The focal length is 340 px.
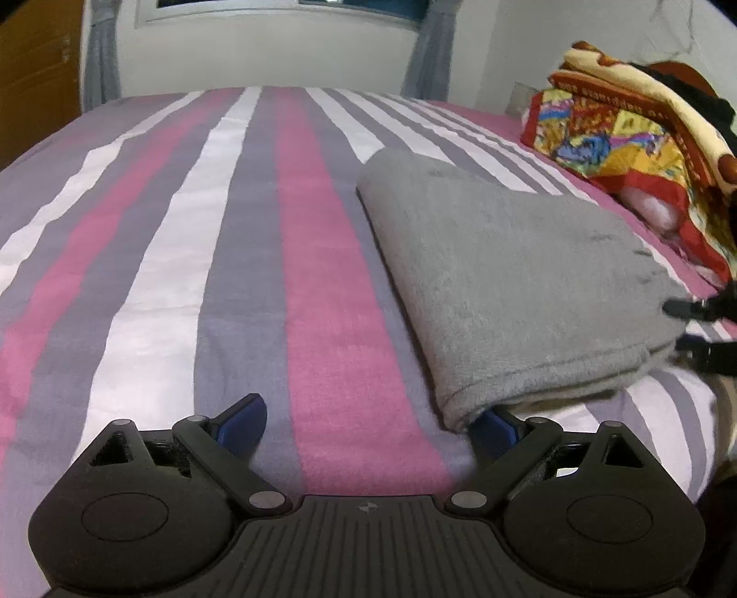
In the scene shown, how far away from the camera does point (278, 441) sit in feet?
0.42

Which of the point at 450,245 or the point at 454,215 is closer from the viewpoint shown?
the point at 450,245

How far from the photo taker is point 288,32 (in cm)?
139.1

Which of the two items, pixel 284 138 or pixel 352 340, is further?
pixel 284 138

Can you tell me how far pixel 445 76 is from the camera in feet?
5.62

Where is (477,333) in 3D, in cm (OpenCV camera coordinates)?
(4.8, 0.7, 15.4)

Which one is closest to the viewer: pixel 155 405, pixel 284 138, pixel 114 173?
pixel 155 405

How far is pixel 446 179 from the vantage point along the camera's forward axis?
0.887 ft

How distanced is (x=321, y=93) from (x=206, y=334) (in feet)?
3.48

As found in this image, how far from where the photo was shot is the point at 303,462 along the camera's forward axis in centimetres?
12.4

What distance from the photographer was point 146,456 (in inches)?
2.68

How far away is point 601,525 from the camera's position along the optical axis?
1.76 inches

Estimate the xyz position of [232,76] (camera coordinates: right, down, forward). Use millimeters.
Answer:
(-776, -1351, 1459)

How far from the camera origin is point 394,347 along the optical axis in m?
0.18

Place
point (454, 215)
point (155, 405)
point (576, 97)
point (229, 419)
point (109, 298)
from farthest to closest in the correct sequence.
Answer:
point (576, 97) > point (454, 215) > point (109, 298) > point (155, 405) > point (229, 419)

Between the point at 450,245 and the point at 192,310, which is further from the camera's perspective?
the point at 450,245

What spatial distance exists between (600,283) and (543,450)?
211 millimetres

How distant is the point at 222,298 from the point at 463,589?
18.2cm

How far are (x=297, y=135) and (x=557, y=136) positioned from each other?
2.424 feet

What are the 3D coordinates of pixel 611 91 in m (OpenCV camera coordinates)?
(0.624, -0.592, 0.585)

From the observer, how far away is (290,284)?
20.2cm

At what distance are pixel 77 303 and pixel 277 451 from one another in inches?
6.23

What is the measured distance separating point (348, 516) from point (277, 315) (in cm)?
13.7
